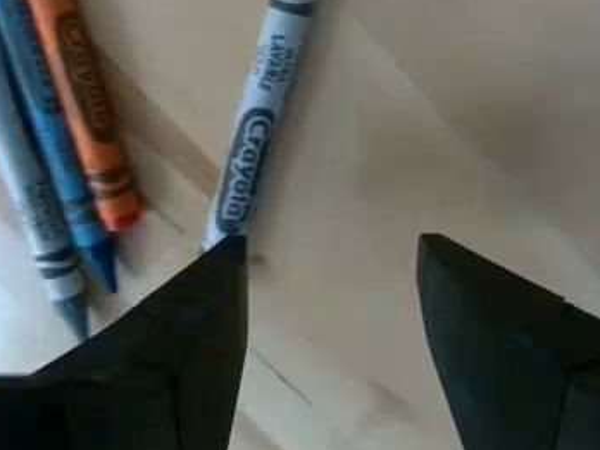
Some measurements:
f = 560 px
1. If the camera rolled a half turn around its lens axis, which side of the image would the orange crayon be on, left or right?
right
2. Would shifting the gripper slightly leftward, as seen by the camera, bring it nearer to the orange crayon?
yes
